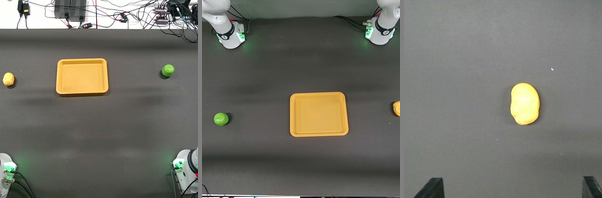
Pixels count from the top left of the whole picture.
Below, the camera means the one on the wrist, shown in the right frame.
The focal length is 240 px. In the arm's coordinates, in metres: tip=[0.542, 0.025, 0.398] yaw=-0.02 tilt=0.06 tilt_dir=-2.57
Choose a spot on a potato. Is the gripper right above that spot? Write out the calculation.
Potato: at (525, 104)
Spot straight below the gripper: (532, 111)
Gap right in the image ≈ -0.014 m
Gap up in the image ≈ 0.017 m
Image right, in the arm's axes = (cos(yaw), sin(yaw)) = (cos(-0.02), sin(-0.02)) = (1.000, -0.020)
Image up, in the arm's axes = (-sin(yaw), cos(yaw)) = (0.020, 1.000)
Move = gap right × image right + gap up × image up = -0.014 × (1.000, -0.020) + 0.017 × (0.020, 1.000) = (-0.014, 0.017) m
New position = tip + move = (0.542, 0.025) + (-0.014, 0.017) = (0.528, 0.042) m
Length of the move = √((-0.014)² + 0.017²) = 0.022 m
Lined up (within 0.02 m)? 0.022 ≥ 0.02, so no
